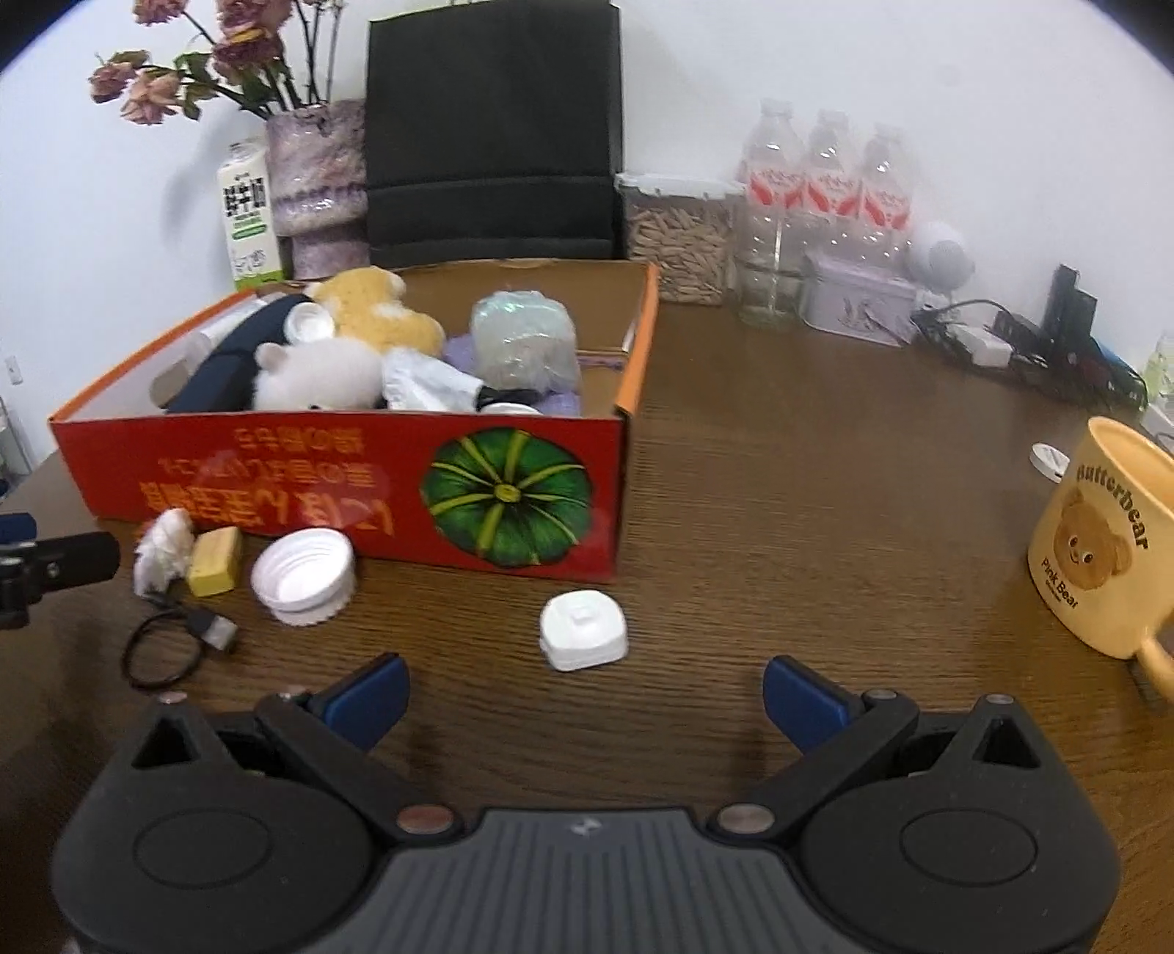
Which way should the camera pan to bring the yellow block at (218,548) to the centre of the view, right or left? left
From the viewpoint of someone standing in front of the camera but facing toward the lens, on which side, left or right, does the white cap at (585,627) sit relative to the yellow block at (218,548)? left
